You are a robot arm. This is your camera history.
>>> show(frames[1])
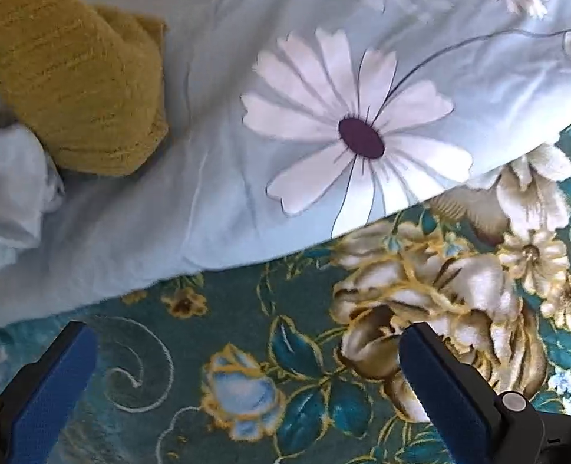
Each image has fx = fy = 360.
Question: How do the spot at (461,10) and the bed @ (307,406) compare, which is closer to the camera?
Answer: the bed @ (307,406)

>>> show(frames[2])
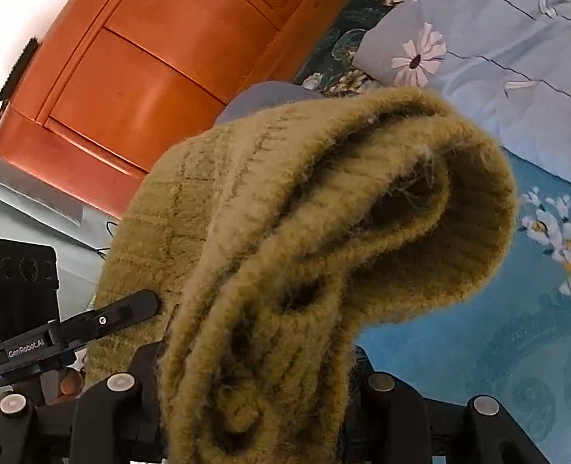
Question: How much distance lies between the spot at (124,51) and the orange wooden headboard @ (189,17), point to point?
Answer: 189 mm

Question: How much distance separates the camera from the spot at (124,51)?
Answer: 766 mm

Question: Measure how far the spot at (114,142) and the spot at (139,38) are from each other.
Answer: 286 mm

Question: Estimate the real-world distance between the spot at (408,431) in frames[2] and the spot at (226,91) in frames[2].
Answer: 952 mm

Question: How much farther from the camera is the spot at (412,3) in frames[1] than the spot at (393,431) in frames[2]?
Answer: 264 mm

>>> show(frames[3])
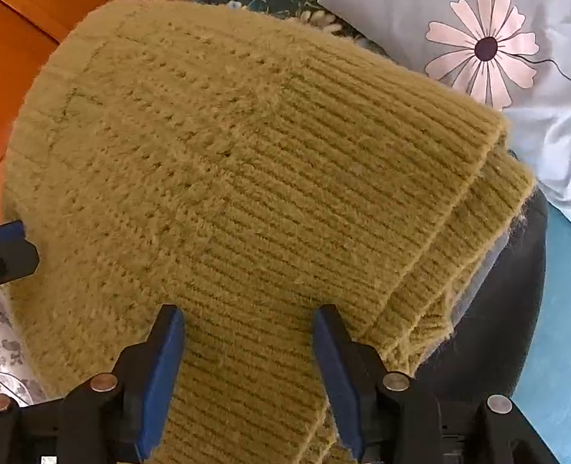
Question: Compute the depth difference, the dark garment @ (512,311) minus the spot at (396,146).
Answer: 48 mm

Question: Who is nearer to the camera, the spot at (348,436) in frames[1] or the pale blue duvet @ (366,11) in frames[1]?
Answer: the spot at (348,436) in frames[1]

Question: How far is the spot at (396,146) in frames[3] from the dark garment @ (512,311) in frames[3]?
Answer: 115 mm

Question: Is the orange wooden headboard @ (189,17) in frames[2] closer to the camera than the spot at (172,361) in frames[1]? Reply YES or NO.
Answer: NO

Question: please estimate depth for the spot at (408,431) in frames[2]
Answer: 67 mm

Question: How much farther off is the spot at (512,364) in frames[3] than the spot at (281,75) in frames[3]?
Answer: 31 mm

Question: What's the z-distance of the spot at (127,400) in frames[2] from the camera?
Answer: 72 mm

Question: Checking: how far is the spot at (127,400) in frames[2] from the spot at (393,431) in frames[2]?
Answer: 60 mm

